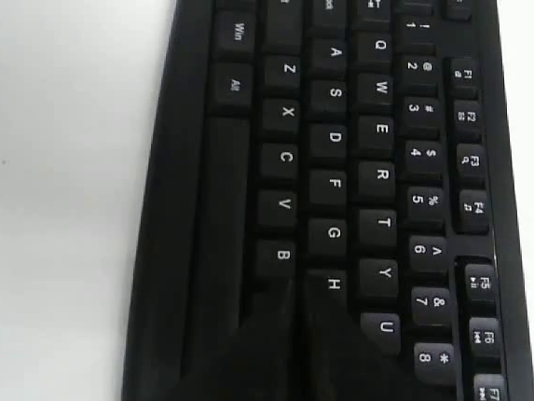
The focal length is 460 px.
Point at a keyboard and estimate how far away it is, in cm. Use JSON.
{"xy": [331, 145], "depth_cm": 18.0}
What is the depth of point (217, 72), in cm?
18.5
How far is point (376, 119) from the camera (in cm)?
18.4
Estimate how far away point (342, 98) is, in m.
0.19
